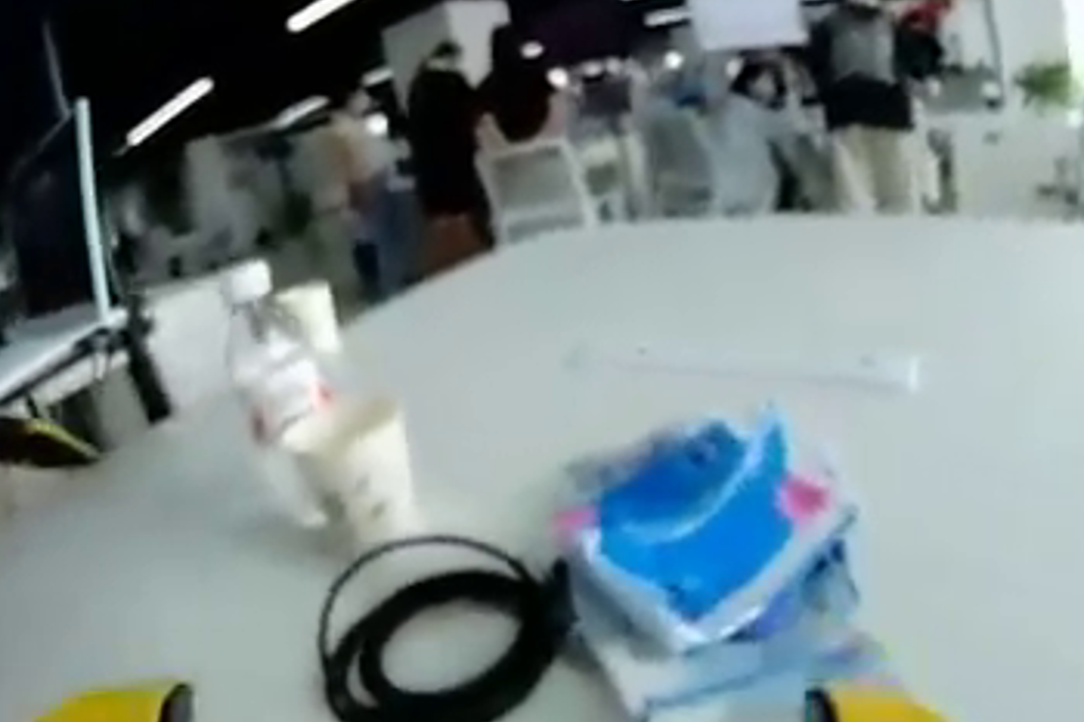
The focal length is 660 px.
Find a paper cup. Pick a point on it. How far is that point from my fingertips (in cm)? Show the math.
Where the fingertips would meet: pixel (546, 675), depth ≈ 12.8 cm
Paper cup: pixel (351, 453), depth ≈ 34.7 cm
Forward = object depth - fingertip depth = 34.7 - 12.8 = 21.9 cm
Right of the fingertips ≈ -8.7 cm
Down from the fingertips ≈ -3.0 cm
Straight-line distance = sqrt(forward^2 + right^2 + down^2) = sqrt(21.9^2 + (-8.7)^2 + (-3.0)^2) = 23.8 cm
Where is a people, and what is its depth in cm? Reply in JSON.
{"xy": [868, 106], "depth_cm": 204.9}
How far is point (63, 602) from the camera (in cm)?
40.6
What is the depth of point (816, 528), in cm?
28.4
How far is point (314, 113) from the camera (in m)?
4.646
